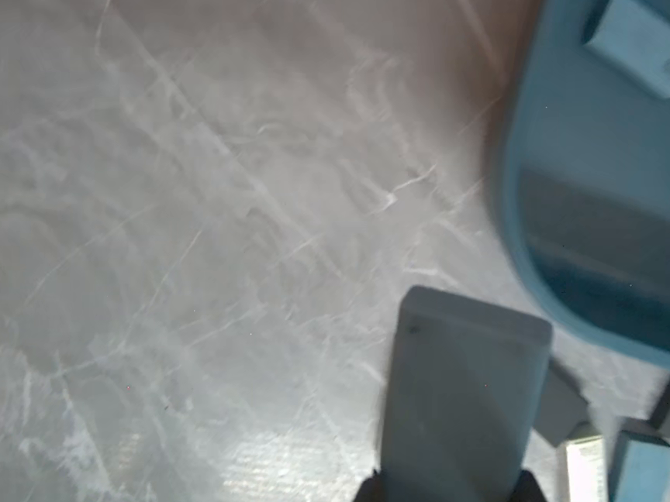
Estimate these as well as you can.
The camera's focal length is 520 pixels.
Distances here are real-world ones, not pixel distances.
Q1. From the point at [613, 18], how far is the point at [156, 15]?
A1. ~7.1 inches.

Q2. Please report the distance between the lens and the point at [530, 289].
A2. ~6.0 inches.

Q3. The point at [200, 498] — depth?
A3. ~9.3 inches.

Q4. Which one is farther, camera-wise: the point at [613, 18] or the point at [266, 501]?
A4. The point at [266, 501].

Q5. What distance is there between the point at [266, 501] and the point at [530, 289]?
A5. ~5.8 inches.

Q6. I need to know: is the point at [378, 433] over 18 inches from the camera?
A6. No.

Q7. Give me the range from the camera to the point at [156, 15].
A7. ~8.3 inches.

